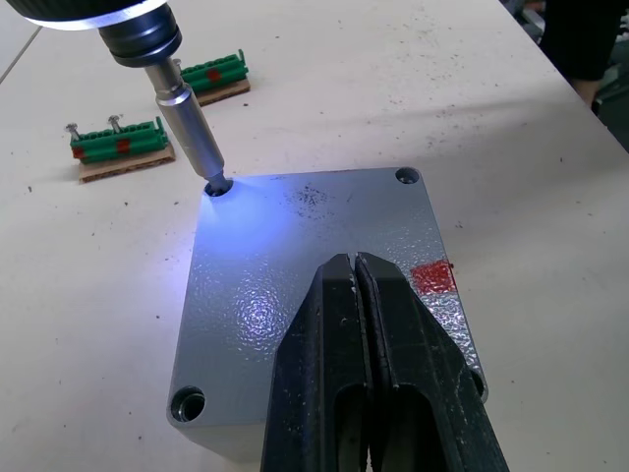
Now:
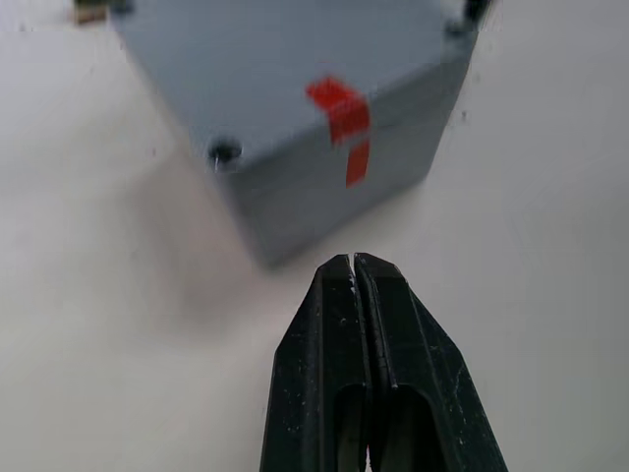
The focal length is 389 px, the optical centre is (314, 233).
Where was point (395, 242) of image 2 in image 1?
hidden
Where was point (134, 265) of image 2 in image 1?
[140, 441]
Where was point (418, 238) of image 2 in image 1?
hidden
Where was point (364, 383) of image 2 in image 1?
on the gripper
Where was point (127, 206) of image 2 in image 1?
[132, 372]
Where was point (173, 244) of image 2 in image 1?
hidden
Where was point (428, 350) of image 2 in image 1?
on the gripper
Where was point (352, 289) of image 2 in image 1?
on the gripper
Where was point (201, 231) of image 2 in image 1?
hidden
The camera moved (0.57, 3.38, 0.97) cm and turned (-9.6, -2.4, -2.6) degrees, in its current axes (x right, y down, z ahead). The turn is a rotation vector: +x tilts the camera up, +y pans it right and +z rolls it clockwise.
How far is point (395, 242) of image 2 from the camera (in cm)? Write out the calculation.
In image 1: hidden, so can't triangulate
Depth ≈ 13.3 cm
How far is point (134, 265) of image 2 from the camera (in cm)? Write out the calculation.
In image 1: (140, 441)
Lens distortion: small
With the camera's turn undone = (140, 441) rotated by (9.6, 2.4, 2.6) degrees = (163, 354)
Disparity in y = 354 - 265 = 89 px
Pixels from centre = 354 - 233 = 121 px
Depth = (focal length · move down - pixels from centre · move ahead) / disparity = (389 · 3.38 - 121 · 0.97) / 89 = (1314.82 - 117.37) / 89 = 1197.45 / 89 = 13.5 cm
